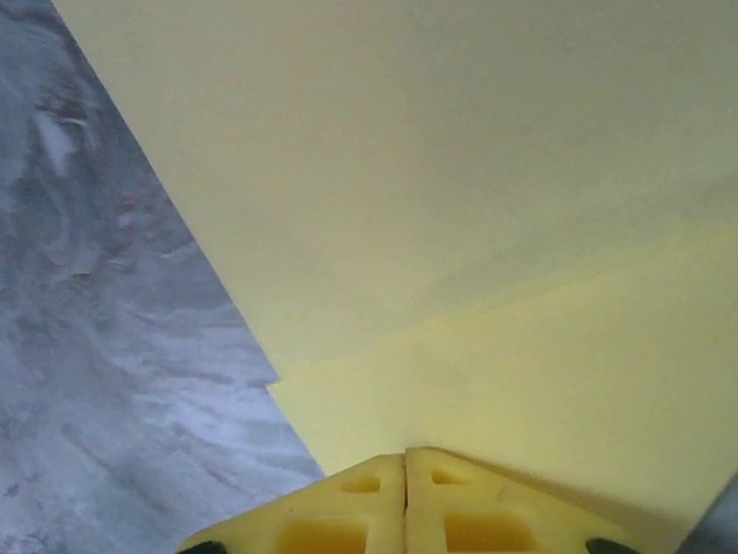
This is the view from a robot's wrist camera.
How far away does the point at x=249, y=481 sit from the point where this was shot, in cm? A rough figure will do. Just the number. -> 17
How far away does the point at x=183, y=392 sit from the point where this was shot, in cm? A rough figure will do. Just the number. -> 18
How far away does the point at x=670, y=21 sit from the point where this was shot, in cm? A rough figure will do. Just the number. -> 5
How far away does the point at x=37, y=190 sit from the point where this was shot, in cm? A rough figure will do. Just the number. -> 20
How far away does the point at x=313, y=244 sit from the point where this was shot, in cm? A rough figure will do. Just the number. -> 10
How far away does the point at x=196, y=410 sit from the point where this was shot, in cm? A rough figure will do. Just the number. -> 18
